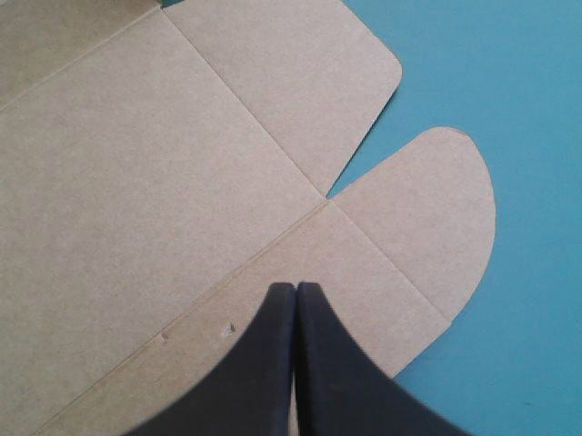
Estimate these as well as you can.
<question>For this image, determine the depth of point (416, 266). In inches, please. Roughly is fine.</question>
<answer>roughly 10 in</answer>
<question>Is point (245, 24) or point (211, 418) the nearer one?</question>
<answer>point (211, 418)</answer>
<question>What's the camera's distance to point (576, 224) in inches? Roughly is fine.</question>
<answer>roughly 11 in</answer>
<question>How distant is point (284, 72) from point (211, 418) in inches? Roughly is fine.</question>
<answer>roughly 11 in</answer>
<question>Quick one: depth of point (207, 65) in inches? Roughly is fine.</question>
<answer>roughly 12 in</answer>
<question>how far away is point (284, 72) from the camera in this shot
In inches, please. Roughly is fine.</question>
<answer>roughly 12 in</answer>
